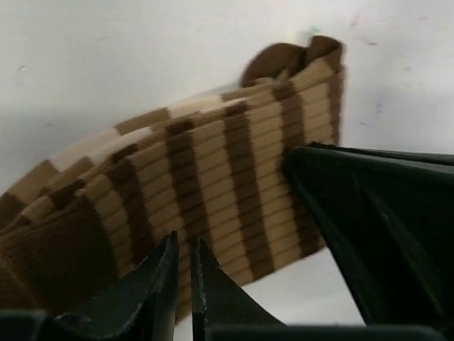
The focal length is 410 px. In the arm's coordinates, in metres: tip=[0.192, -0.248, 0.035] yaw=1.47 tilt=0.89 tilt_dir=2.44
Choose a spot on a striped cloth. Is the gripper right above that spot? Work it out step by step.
Striped cloth: at (189, 167)
Spot straight below the gripper: (172, 239)
Error right in the picture ≈ 0.005 m
Error up in the picture ≈ 0.027 m
Picture right, in the arm's axes = (cos(yaw), sin(yaw)) = (cos(1.47), sin(1.47)) = (0.101, 0.995)
Picture up, in the arm's axes = (-sin(yaw), cos(yaw)) = (-0.995, 0.101)
Move = error right * picture right + error up * picture up = 0.005 * (0.101, 0.995) + 0.027 * (-0.995, 0.101) = (-0.026, 0.008) m
Target = tip + move = (0.192, -0.248) + (-0.026, 0.008) = (0.166, -0.240) m
Length of the move = sqrt((-0.026)^2 + 0.008^2) = 0.027 m
Lined up (within 0.02 m)? 0.027 >= 0.02, so no
